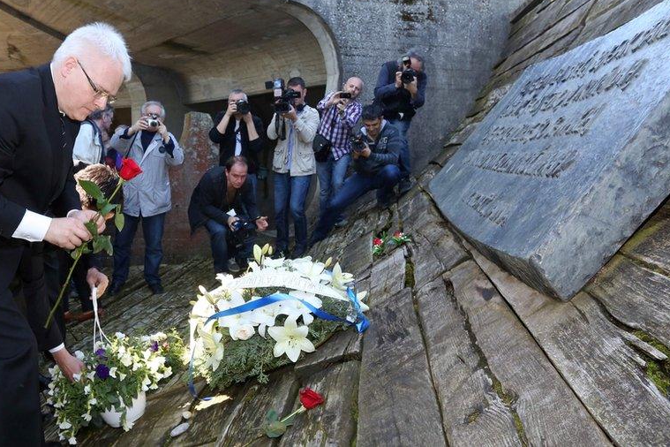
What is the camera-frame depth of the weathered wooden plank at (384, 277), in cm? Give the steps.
Edges: (403, 249), (371, 307)
Real size parallel to the image plane ≈ 40.7 cm
Apparent size = √((403 - 371)² + (307 - 249)²) = 66 px
Focal length ≈ 510 px
Distance from the camera = focal length × real size / apparent size = 510 × 40.7 / 66 = 314.5 cm
